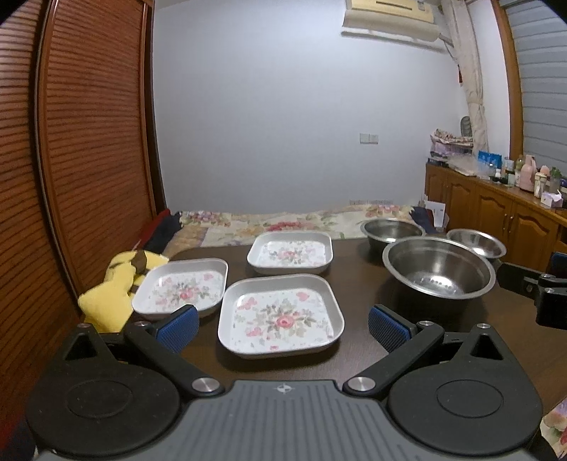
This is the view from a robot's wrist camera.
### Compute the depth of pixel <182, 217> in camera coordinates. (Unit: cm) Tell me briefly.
Measured from the camera, pixel <182, 217> is 152.0 cm away.

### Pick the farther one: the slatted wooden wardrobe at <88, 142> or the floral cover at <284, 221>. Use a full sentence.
In this photo, of the slatted wooden wardrobe at <88, 142> and the floral cover at <284, 221>, the more distant one is the floral cover.

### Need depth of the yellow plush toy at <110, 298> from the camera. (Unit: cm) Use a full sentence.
In camera coordinates, the yellow plush toy at <110, 298> has a depth of 48.5 cm.

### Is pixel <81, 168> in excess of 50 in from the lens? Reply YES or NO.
NO

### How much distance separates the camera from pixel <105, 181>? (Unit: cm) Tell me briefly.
The z-distance from the camera to pixel <105, 181> is 88.5 cm.

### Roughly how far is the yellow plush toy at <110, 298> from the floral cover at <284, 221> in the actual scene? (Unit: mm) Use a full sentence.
The 3D distance between the yellow plush toy at <110, 298> and the floral cover at <284, 221> comes to 1134 mm.

